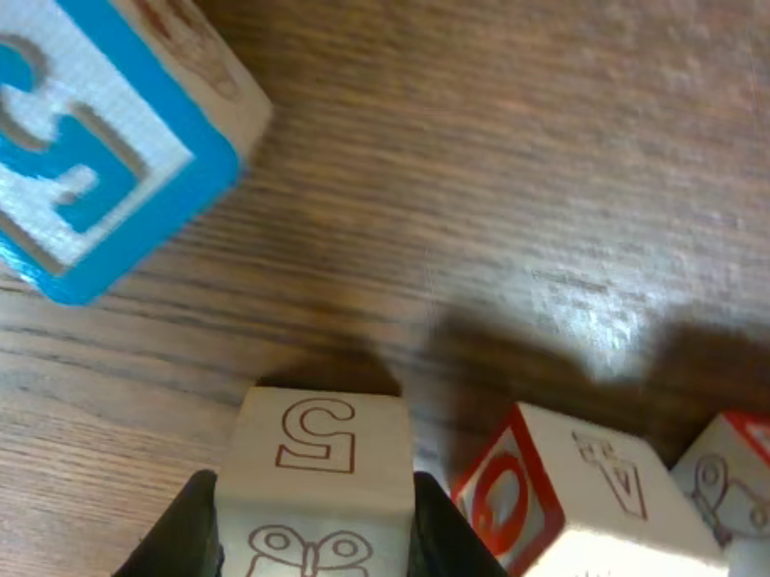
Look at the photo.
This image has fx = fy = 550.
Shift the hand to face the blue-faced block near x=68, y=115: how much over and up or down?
left by 2.4 cm and up by 6.5 cm
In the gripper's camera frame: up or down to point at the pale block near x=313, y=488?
up
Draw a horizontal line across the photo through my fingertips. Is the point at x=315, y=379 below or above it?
above
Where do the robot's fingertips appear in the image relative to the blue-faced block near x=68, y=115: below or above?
below
